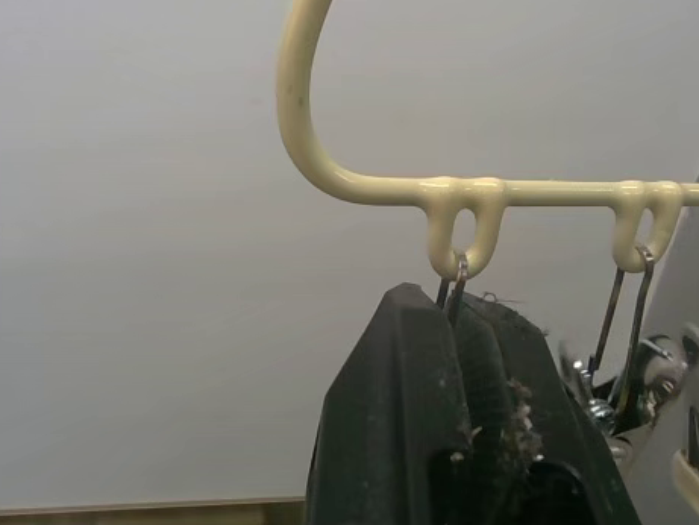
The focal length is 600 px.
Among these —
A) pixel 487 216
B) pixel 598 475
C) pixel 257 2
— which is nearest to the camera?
pixel 598 475

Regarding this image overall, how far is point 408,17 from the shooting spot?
1.854ft

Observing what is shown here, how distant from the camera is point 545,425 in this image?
0.066 metres

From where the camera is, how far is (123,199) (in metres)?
0.610

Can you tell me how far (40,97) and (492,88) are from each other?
431 millimetres

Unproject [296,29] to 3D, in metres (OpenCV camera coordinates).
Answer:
(-0.009, -0.041, 0.106)

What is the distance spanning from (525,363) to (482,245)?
53 mm

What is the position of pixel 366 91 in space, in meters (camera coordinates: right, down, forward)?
(0.017, -0.167, 0.589)

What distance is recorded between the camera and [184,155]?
1.965ft

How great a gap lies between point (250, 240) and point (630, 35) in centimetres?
44.9

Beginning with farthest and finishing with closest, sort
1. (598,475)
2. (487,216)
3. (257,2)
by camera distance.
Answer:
(257,2), (487,216), (598,475)

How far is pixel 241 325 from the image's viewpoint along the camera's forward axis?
2.217 ft

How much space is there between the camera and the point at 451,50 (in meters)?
0.585

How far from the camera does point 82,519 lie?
0.769 m

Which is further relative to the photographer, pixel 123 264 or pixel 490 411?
pixel 123 264

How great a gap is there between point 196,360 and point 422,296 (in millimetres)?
639

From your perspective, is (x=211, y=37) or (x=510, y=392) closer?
(x=510, y=392)

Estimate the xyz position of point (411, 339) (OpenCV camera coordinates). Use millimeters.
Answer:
(8, 10, 76)

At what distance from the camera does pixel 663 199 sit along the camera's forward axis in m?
0.154

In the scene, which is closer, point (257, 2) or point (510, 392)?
point (510, 392)

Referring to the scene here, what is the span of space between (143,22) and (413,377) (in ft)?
1.837

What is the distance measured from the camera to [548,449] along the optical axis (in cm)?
6.3
